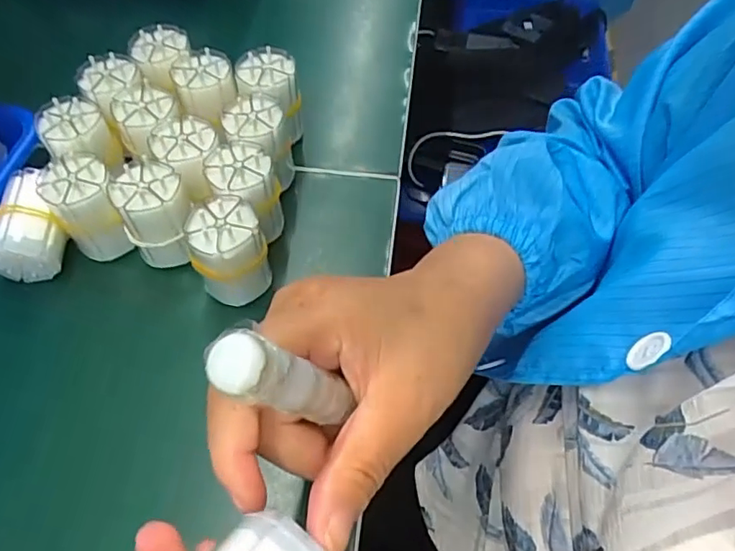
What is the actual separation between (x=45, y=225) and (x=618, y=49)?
1.33m

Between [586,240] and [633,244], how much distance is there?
0.082 ft

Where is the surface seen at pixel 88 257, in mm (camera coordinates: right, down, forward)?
(-174, -11, 347)

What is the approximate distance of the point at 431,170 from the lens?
28.35 inches

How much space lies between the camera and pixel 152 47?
376mm

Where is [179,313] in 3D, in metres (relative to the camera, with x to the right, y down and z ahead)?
(-0.125, 0.025, 0.371)

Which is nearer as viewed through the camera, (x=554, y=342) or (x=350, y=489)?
(x=350, y=489)

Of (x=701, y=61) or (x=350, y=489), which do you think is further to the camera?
(x=701, y=61)

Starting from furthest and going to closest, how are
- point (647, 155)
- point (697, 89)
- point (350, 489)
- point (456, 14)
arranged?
point (456, 14), point (647, 155), point (697, 89), point (350, 489)

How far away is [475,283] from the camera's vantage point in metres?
0.24

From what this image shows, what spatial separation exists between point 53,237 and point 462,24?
39.14 inches

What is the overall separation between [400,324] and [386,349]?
0.01 metres

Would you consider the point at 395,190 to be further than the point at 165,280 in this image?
Yes

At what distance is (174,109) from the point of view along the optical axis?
13.82 inches

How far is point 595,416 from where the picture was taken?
0.808ft

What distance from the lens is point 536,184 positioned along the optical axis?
0.27 m

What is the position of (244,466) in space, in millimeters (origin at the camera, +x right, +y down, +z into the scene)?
(-40, 62, 183)

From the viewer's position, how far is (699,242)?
0.23 metres

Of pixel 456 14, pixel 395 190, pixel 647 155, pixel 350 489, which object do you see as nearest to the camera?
pixel 350 489

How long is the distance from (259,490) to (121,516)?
0.23 metres

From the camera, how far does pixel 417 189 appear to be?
73.5 cm

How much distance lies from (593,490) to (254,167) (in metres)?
0.23

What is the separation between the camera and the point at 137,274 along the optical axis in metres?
0.36
